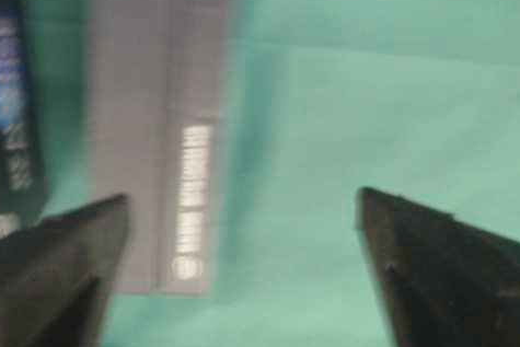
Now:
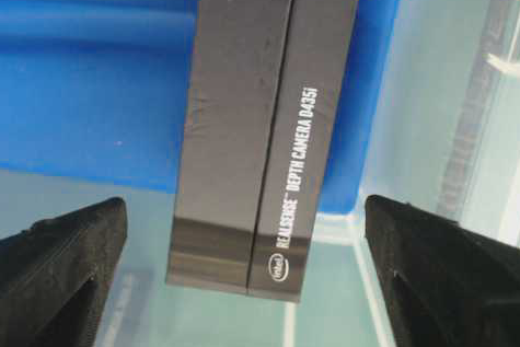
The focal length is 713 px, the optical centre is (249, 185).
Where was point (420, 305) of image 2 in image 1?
on the gripper
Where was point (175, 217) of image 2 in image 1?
out of view
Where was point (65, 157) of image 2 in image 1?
out of view
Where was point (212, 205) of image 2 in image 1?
out of view
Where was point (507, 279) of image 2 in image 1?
on the gripper
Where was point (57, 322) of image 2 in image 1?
on the gripper
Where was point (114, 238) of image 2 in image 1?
on the gripper
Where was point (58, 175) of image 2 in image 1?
out of view
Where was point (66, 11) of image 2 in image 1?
out of view
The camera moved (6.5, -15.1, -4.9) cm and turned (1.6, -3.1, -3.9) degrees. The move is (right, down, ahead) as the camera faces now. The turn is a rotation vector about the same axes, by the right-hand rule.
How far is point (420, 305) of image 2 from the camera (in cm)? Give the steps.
Same point in image 1: it moves with the camera, so can't triangulate
Estimated depth ≈ 12.8 cm
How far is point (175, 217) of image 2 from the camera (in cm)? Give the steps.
Same point in image 1: out of view, so can't triangulate
Estimated depth ≈ 26.3 cm
